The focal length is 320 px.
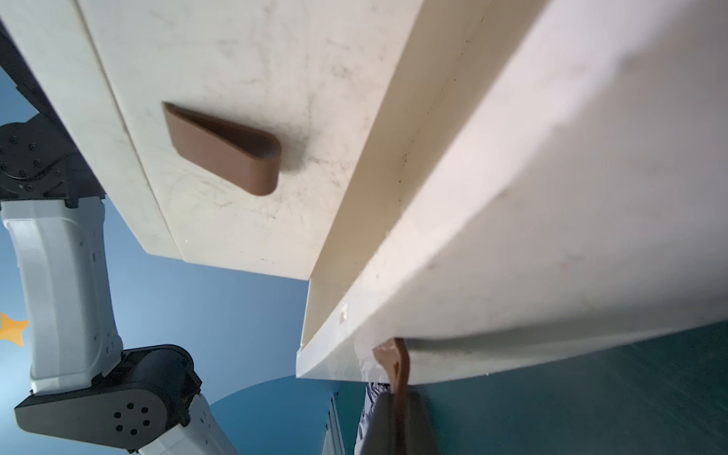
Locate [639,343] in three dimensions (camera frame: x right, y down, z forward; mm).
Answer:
(133, 52, 145)

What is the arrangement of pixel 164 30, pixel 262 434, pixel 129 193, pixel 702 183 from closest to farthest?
1. pixel 702 183
2. pixel 164 30
3. pixel 129 193
4. pixel 262 434

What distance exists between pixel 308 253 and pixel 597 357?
169 millimetres

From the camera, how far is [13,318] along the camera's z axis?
24.85 inches

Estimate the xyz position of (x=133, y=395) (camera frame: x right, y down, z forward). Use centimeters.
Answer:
(-22.5, 15.4, 32.8)

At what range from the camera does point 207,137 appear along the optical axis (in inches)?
4.14

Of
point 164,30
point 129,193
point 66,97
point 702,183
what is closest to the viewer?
point 702,183

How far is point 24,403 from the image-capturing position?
31.7 cm

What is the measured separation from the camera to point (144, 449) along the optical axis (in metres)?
0.347

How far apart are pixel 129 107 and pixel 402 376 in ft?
0.374

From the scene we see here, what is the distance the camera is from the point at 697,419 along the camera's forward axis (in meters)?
0.119

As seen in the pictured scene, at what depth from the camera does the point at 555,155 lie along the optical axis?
3.7cm

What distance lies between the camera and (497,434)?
22.3 centimetres

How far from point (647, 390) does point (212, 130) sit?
0.677ft

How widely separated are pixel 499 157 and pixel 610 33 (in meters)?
0.015

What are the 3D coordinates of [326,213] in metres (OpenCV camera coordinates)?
(-0.017, -0.006, 0.157)

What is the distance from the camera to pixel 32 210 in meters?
0.318

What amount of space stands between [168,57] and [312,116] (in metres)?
0.039

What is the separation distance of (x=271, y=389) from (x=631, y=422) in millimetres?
738

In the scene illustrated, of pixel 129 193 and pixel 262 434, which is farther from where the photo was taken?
pixel 262 434

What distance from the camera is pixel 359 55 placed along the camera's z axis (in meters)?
0.085

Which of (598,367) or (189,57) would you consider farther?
(598,367)

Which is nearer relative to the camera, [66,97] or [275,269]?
[66,97]
